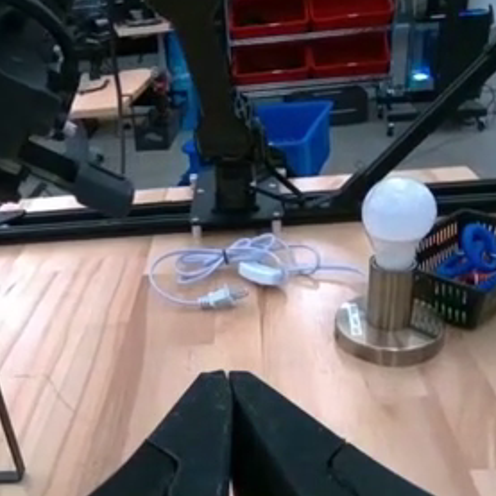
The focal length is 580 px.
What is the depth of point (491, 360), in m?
0.50
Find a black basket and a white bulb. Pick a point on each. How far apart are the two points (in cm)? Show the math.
Black basket: pixel (468, 305), depth ≈ 52.5 cm
White bulb: pixel (400, 208), depth ≈ 47.0 cm
Offset across the image ≈ 11.5 cm
Depth offset = 52.5 - 47.0 = 5.5 cm
Total distance = √(offset across the image² + depth offset²) = √(11.5² + 5.5²) = 12.7 cm
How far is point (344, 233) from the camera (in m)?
0.75
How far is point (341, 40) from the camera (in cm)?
411.7
